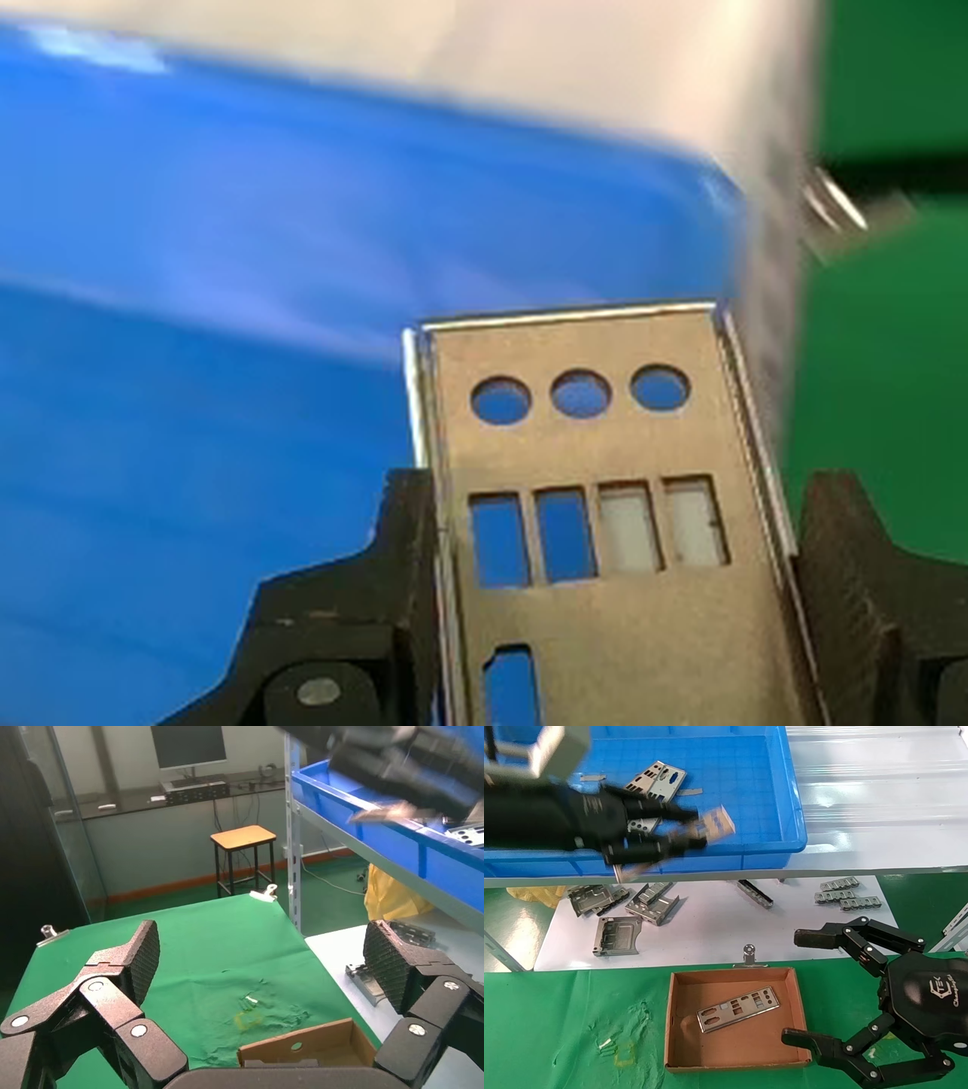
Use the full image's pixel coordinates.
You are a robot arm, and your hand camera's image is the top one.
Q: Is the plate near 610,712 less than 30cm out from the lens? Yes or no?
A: yes
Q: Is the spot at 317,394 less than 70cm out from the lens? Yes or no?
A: yes
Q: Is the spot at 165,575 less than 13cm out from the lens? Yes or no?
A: no
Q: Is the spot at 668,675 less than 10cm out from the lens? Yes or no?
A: no
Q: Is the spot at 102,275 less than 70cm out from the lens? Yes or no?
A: yes
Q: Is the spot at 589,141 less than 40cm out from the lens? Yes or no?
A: yes
